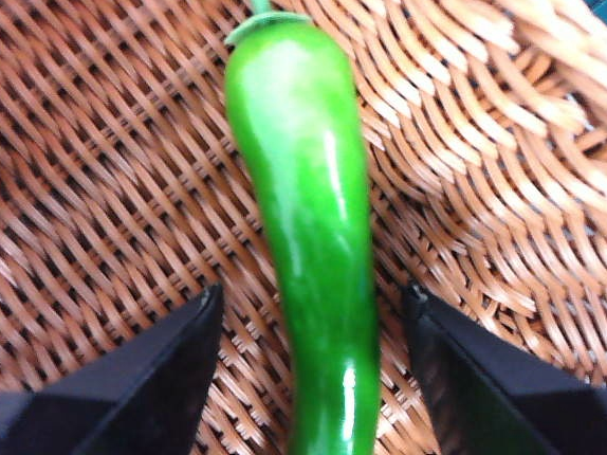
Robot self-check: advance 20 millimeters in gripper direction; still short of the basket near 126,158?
Yes.

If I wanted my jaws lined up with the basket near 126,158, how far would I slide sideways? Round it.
Left by 6 centimeters.

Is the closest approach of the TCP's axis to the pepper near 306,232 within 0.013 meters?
No.

